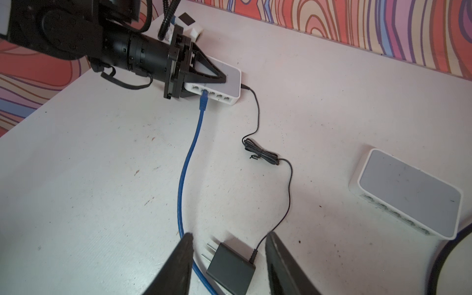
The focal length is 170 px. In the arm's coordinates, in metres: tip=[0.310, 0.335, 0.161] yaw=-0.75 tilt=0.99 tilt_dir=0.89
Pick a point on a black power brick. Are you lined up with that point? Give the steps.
Black power brick: at (229, 268)
Where the gripper would land if it went straight down: (237, 245)
Offset right in the picture ≈ -0.008 m
Offset up in the picture ≈ -0.022 m
Picture right, in the arm's axes = (cos(yaw), sin(yaw)) = (cos(-0.75), sin(-0.75)) = (0.732, -0.682)
Picture up, in the arm's axes = (-sin(yaw), cos(yaw)) = (0.682, 0.732)
Move = offset right × picture right + offset up × picture up = -0.008 × (0.732, -0.682) + (-0.022) × (0.682, 0.732) = (-0.021, -0.011) m
New position = tip + move = (0.310, 0.335) + (-0.021, -0.011) = (0.289, 0.324) m
Distance to move = √((-0.021)² + (-0.011)²) = 0.024 m
Lined up (within 0.02 m)? 0.024 ≥ 0.02, so no
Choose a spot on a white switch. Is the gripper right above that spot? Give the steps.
White switch: at (230, 74)
Where the gripper would land if it went straight down: (237, 245)
Offset right in the picture ≈ 0.002 m
Offset up in the picture ≈ 0.270 m
Picture right, in the arm's axes = (cos(yaw), sin(yaw)) = (cos(-0.75), sin(-0.75)) = (0.732, -0.682)
Picture up, in the arm's axes = (-sin(yaw), cos(yaw)) = (0.682, 0.732)
Move = offset right × picture right + offset up × picture up = 0.002 × (0.732, -0.682) + 0.270 × (0.682, 0.732) = (0.186, 0.196) m
New position = tip + move = (0.310, 0.335) + (0.186, 0.196) = (0.496, 0.531) m
Distance to move = √(0.186² + 0.196²) = 0.270 m
Lined up (within 0.02 m)? 0.270 ≥ 0.02, so no
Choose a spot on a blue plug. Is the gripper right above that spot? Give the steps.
Blue plug: at (203, 100)
Where the gripper would land if it went straight down: (237, 245)
Offset right in the picture ≈ -0.046 m
Offset up in the picture ≈ 0.207 m
Picture right, in the arm's axes = (cos(yaw), sin(yaw)) = (cos(-0.75), sin(-0.75)) = (0.732, -0.682)
Picture up, in the arm's axes = (-sin(yaw), cos(yaw)) = (0.682, 0.732)
Move = offset right × picture right + offset up × picture up = -0.046 × (0.732, -0.682) + 0.207 × (0.682, 0.732) = (0.108, 0.183) m
New position = tip + move = (0.310, 0.335) + (0.108, 0.183) = (0.418, 0.518) m
Distance to move = √(0.108² + 0.183²) = 0.212 m
Lined up (within 0.02 m)? 0.212 ≥ 0.02, so no
